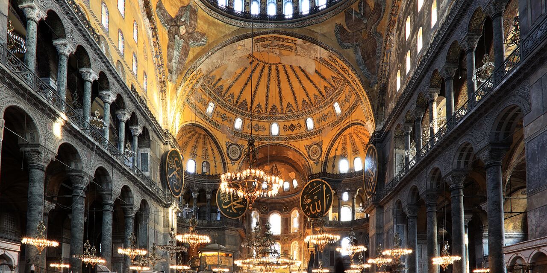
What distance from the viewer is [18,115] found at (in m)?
12.2

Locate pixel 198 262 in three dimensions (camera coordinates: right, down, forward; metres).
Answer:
(-4.50, 7.63, 30.53)

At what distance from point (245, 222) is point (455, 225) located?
2311 cm

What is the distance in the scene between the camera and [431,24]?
713 inches

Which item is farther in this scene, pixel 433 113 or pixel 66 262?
pixel 66 262

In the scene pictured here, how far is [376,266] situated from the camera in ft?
84.0

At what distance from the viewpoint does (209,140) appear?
33.7 metres

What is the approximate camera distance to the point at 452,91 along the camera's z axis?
16312mm

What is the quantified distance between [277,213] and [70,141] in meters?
27.3

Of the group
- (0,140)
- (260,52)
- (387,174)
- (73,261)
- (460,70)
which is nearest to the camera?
(0,140)

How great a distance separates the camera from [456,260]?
1493 centimetres

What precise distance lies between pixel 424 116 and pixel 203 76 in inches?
515

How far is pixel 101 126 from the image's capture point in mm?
16578

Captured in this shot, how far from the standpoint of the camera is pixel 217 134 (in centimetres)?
3331

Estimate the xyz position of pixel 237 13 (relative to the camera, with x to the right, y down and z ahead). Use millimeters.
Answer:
(-2036, -6977, 28516)

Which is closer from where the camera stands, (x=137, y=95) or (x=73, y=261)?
(x=73, y=261)

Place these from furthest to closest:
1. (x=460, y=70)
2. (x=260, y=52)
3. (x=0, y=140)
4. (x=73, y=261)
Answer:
1. (x=260, y=52)
2. (x=460, y=70)
3. (x=73, y=261)
4. (x=0, y=140)

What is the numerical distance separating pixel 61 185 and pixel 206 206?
16.6 meters

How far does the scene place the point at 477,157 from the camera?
44.6ft

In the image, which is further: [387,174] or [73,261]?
[387,174]

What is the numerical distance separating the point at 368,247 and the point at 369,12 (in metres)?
14.9

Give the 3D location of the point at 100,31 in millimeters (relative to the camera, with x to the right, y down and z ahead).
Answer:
(-5853, -3558, 17078)

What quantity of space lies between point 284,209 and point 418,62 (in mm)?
22517
